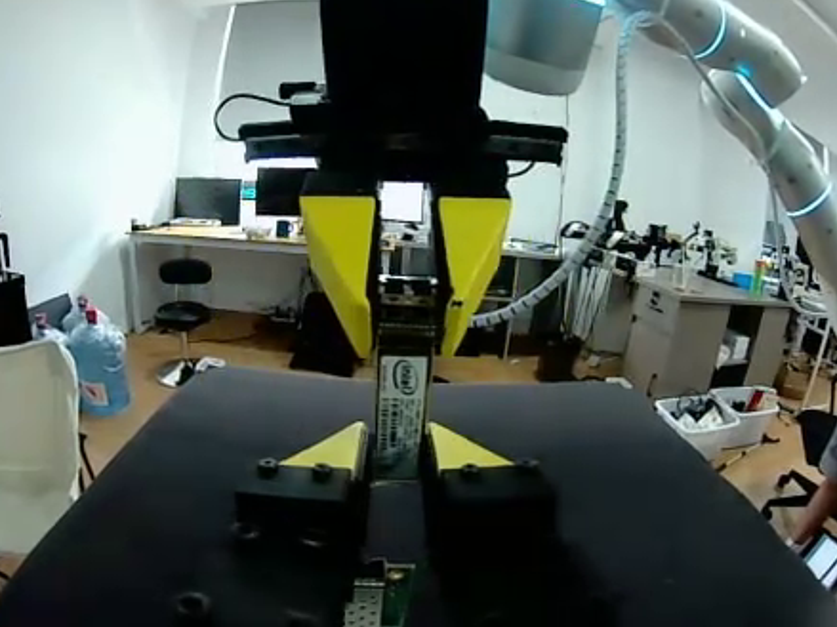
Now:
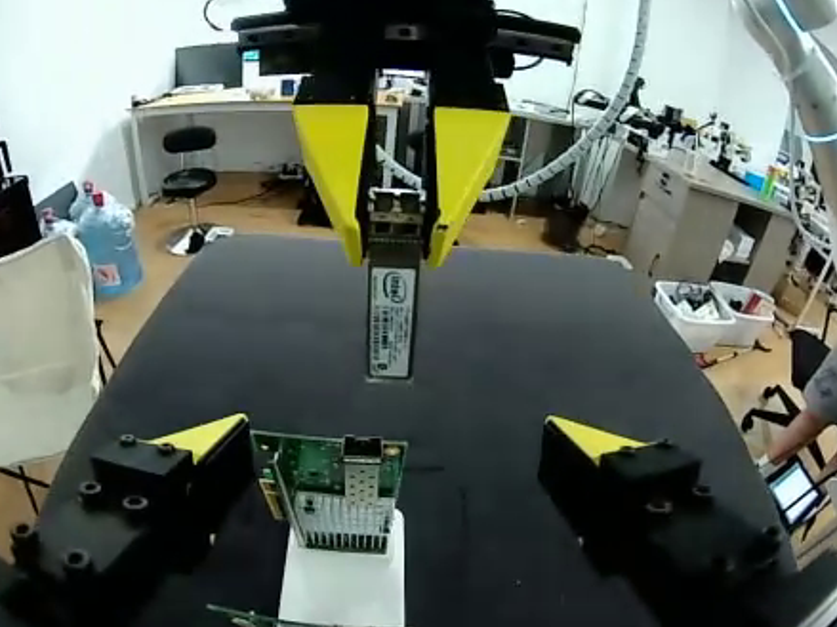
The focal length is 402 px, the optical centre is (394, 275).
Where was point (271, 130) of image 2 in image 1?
[266, 270]
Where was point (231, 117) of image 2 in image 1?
[227, 253]
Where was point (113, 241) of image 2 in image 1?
[103, 360]
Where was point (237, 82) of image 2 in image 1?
[234, 220]
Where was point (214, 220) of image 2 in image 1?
[206, 354]
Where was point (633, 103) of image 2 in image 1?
[619, 228]
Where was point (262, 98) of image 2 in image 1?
[258, 237]
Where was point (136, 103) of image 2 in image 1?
[135, 228]
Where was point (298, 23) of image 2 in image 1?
[302, 133]
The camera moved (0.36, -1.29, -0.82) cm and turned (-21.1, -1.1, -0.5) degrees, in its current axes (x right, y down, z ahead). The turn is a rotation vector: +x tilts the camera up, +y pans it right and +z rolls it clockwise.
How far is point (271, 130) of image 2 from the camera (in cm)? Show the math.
In image 1: (266, 270)
Lens distortion: too large to triangulate
Estimated depth ≈ 282.9 cm
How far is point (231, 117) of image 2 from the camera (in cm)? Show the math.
In image 1: (227, 253)
Lens distortion: too large to triangulate
Estimated depth ≈ 275.9 cm
